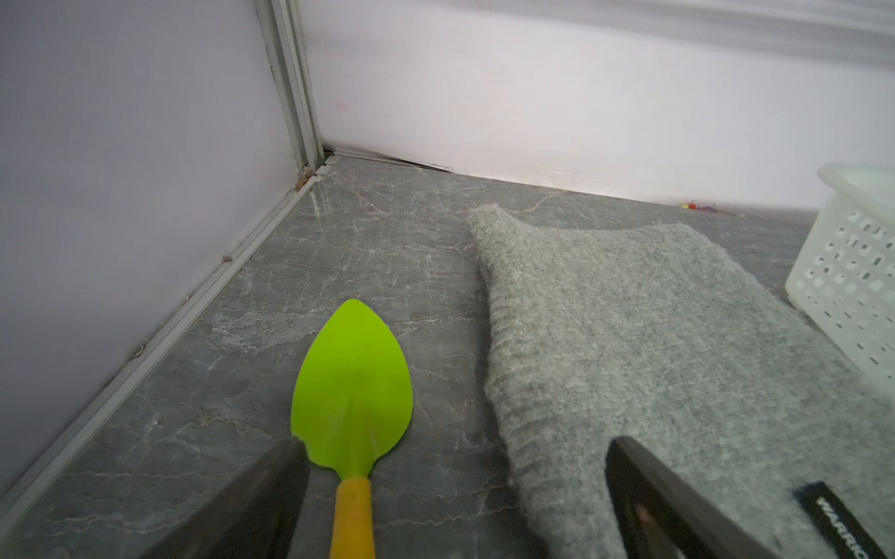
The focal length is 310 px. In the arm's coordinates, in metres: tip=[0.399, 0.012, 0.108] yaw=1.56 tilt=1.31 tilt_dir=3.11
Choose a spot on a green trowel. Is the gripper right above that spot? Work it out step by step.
Green trowel: at (354, 388)
Going straight down, the gripper lands at: (433, 531)
Offset right in the picture ≈ -0.054 m
Offset up in the picture ≈ 0.067 m
Picture right, in the arm's axes = (cos(yaw), sin(yaw)) = (cos(1.56), sin(1.56)) = (0.011, 1.000)
Picture up, in the arm's axes = (-sin(yaw), cos(yaw)) = (-1.000, 0.011)
Move = offset right * picture right + offset up * picture up = -0.054 * (0.011, 1.000) + 0.067 * (-1.000, 0.011) = (-0.068, -0.053) m
Goal = tip + move = (0.399, 0.012) + (-0.068, -0.053) = (0.331, -0.041) m
Distance to move = sqrt((-0.068)^2 + (-0.053)^2) = 0.086 m
Lined up (within 0.02 m)? 0.086 >= 0.02, so no
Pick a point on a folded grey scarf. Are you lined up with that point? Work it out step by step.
Folded grey scarf: at (655, 339)
Going straight down, the gripper lands at: (433, 531)
Offset right in the picture ≈ 0.133 m
Offset up in the picture ≈ 0.083 m
Picture right, in the arm's axes = (cos(yaw), sin(yaw)) = (cos(1.56), sin(1.56)) = (0.011, 1.000)
Picture up, in the arm's axes = (-sin(yaw), cos(yaw)) = (-1.000, 0.011)
Move = offset right * picture right + offset up * picture up = 0.133 * (0.011, 1.000) + 0.083 * (-1.000, 0.011) = (-0.082, 0.134) m
Goal = tip + move = (0.399, 0.012) + (-0.082, 0.134) = (0.317, 0.146) m
Distance to move = sqrt((-0.082)^2 + 0.134^2) = 0.157 m
Lined up (within 0.02 m)? 0.157 >= 0.02, so no
